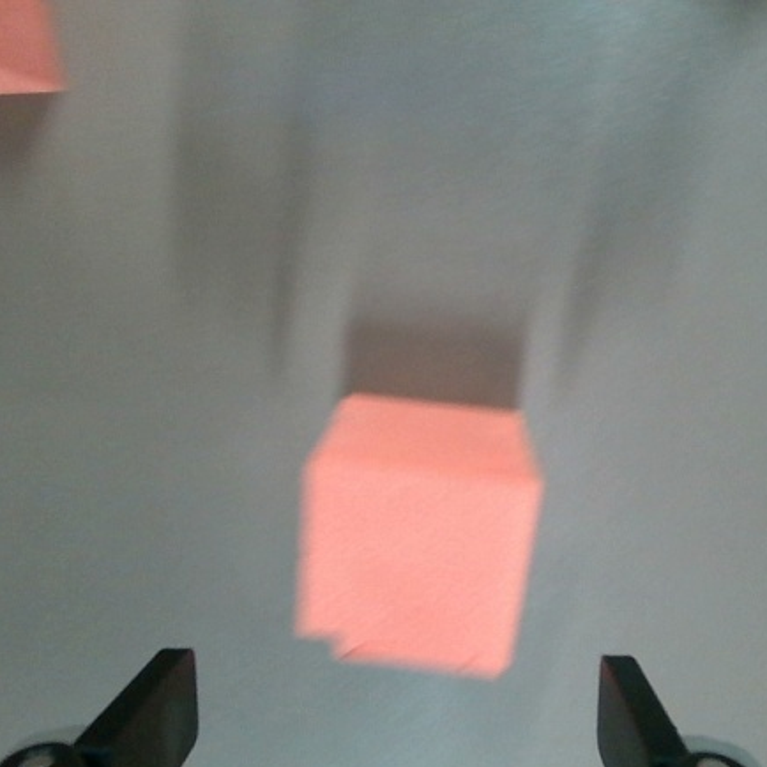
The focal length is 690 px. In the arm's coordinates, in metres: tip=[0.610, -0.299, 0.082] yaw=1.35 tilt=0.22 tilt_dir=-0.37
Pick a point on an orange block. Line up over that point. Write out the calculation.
Orange block: pixel (423, 493)
Spot straight below the gripper: (408, 623)
Error right in the picture ≈ 0.006 m
Error up in the picture ≈ 0.039 m
Picture right, in the arm's axes = (cos(yaw), sin(yaw)) = (cos(1.35), sin(1.35)) = (0.219, 0.976)
Picture up, in the arm's axes = (-sin(yaw), cos(yaw)) = (-0.976, 0.219)
Move = error right · picture right + error up · picture up = 0.006 · (0.219, 0.976) + 0.039 · (-0.976, 0.219) = (-0.037, 0.014) m
Target = tip + move = (0.610, -0.299) + (-0.037, 0.014) = (0.573, -0.285) m
Distance to move = √((-0.037)² + 0.014²) = 0.040 m
Already lined up (within 0.02 m)? 0.040 ≥ 0.02, so no
